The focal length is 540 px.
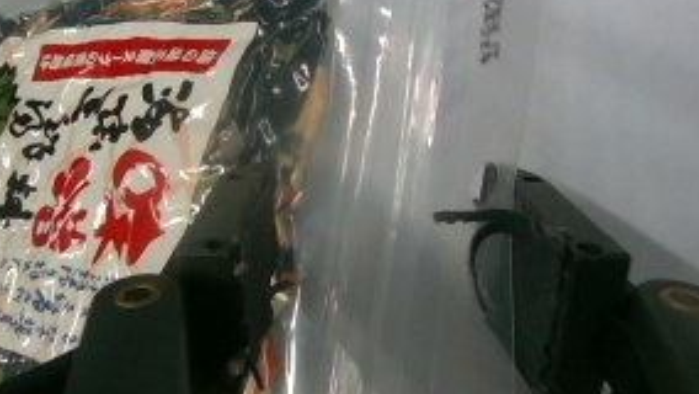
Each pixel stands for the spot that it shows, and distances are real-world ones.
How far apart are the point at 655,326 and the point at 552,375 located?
1.8 cm

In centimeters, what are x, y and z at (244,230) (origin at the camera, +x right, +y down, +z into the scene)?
(-1.6, 0.5, 8.1)

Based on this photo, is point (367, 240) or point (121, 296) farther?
point (367, 240)

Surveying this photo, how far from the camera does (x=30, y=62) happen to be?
0.20 m

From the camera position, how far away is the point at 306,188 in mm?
137

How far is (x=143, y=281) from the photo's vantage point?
0.07 meters

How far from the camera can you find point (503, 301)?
0.306 ft

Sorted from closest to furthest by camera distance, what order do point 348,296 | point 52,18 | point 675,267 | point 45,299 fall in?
point 675,267
point 348,296
point 45,299
point 52,18

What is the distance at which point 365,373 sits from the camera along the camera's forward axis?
0.387 feet

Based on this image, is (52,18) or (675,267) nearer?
(675,267)

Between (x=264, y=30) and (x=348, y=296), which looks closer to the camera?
(x=348, y=296)

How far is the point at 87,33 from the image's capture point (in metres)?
0.18

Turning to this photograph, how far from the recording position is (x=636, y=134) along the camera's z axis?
4.44 inches

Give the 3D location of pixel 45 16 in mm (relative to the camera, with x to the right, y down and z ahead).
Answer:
(-121, -72, 203)

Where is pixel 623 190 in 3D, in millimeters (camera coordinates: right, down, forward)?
(55, -1, 110)

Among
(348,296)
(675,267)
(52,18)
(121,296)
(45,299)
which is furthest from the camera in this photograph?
(52,18)

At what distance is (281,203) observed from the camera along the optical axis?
136 mm

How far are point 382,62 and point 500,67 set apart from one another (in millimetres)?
31

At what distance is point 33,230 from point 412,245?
0.12 metres

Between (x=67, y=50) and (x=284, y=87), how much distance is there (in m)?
0.10

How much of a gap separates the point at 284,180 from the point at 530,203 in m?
0.07

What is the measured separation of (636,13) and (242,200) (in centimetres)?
9.7

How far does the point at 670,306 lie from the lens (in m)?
0.07
